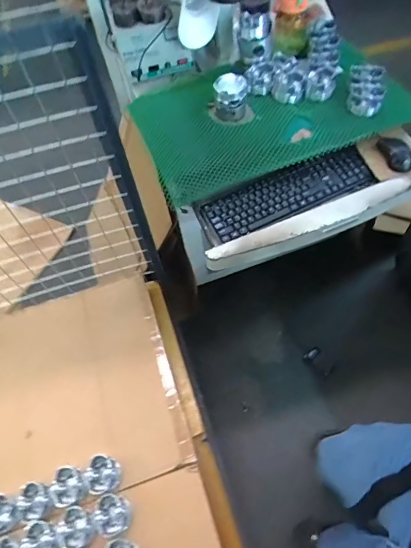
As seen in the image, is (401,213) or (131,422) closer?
(131,422)

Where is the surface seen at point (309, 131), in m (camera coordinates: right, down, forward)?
(0.256, -0.351, 0.960)

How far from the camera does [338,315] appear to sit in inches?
54.95

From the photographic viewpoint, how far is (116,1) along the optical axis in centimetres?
97.9

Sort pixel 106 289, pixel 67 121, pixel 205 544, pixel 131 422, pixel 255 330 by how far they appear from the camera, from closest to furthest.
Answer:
pixel 67 121, pixel 205 544, pixel 131 422, pixel 106 289, pixel 255 330

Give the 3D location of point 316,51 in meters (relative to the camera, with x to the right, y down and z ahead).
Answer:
(0.301, -0.604, 1.056)

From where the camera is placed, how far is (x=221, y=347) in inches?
56.03

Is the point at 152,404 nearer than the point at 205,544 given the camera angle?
No

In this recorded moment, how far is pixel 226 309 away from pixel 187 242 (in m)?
0.340

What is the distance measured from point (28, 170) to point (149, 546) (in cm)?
87.6

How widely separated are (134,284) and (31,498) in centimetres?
60.0

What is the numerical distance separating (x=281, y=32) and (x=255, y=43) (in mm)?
151

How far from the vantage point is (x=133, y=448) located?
3.166 feet

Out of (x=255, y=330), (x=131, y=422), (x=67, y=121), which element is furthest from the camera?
(x=255, y=330)

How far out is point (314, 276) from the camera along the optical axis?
1.483 metres

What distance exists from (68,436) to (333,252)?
41.72 inches

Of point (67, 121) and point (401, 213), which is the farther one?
point (401, 213)

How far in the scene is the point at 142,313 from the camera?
114.3 centimetres

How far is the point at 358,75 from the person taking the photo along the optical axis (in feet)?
3.226

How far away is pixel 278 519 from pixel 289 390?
0.398m

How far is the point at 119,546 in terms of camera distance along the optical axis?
2.747 ft

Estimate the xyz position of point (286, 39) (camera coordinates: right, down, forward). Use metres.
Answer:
(0.220, -0.636, 1.054)

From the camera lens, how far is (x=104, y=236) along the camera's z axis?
104.7 centimetres
